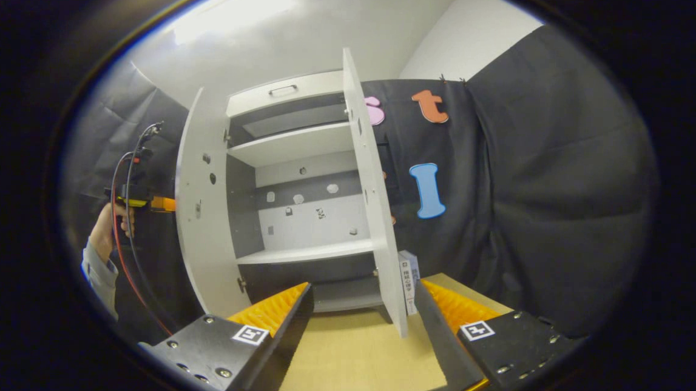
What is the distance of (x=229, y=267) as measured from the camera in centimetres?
52.4

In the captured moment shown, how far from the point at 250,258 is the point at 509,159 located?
1.291 meters

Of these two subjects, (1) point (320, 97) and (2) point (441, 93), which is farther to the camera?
(2) point (441, 93)

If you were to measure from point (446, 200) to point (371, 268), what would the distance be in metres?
0.553

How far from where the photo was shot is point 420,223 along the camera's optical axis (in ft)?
3.068

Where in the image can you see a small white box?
(408, 281)

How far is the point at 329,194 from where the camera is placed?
2.824 feet

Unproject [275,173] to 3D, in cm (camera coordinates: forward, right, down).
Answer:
(86.9, -34.1, -11.8)

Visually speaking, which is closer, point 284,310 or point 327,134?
point 284,310

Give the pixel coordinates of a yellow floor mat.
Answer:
[360, 357]

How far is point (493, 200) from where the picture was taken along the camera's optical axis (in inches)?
34.39

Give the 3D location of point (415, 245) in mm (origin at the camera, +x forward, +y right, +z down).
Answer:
(922, 343, 288)

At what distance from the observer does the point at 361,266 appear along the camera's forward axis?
0.864m

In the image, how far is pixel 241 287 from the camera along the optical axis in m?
0.551

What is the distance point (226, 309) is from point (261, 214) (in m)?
0.519

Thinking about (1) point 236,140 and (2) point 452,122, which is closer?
(1) point 236,140

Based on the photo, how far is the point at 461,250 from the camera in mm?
895

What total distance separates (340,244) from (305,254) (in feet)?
0.639

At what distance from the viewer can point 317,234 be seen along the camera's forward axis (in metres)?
0.835
